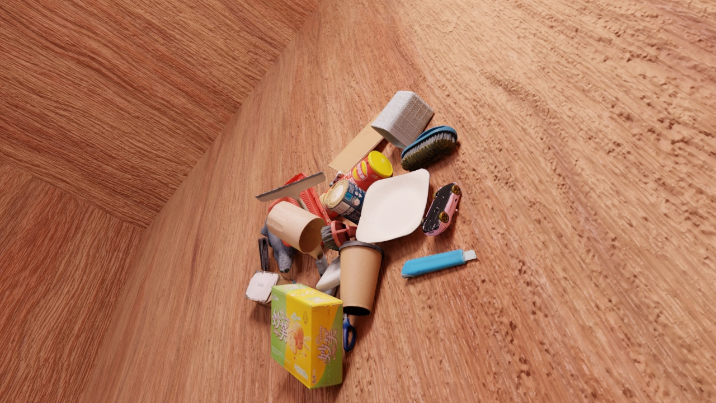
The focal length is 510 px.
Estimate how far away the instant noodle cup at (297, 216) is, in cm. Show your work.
Edge pixels: (317, 172), (317, 259)
True span across the line of sight ~ 21.6 cm
Span in pixels = 259 - 172 = 87 px
Distance = focal length * true span / span in pixels = 510 * 21.6 / 87 = 126.6 cm
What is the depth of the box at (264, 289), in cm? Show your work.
Edge pixels: (245, 296), (295, 282)
True span across the line of sight ~ 13.7 cm
Span in pixels = sqrt((295 - 245)**2 + (296 - 282)**2) = 52 px
Distance = focal length * true span / span in pixels = 510 * 13.7 / 52 = 134.4 cm
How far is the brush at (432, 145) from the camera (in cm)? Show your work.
Edge pixels: (400, 163), (456, 132)
True span across the line of sight ~ 13.4 cm
Span in pixels = sqrt((456 - 400)**2 + (163 - 132)**2) = 64 px
Distance = focal length * true span / span in pixels = 510 * 13.4 / 64 = 106.8 cm
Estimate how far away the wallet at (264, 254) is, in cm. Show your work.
Edge pixels: (262, 237), (266, 271)
True span across the line of sight ~ 9.9 cm
Span in pixels = sqrt((266 - 262)**2 + (271 - 237)**2) = 34 px
Distance = focal length * true span / span in pixels = 510 * 9.9 / 34 = 148.5 cm
